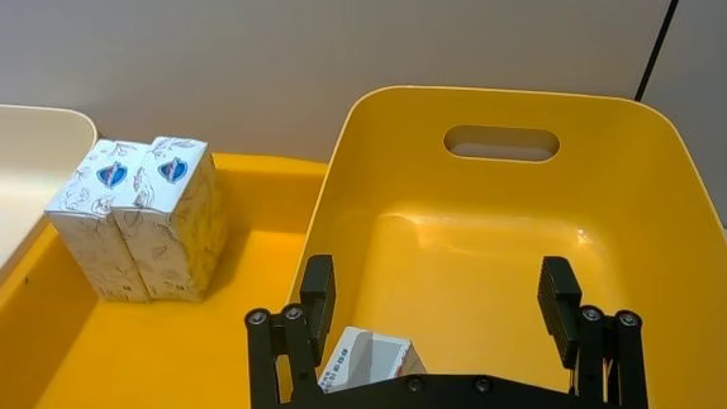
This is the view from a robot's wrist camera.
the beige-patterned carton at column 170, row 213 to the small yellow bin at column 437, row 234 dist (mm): 194
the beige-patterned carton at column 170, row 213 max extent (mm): 109
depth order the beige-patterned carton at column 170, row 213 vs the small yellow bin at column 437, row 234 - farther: small yellow bin
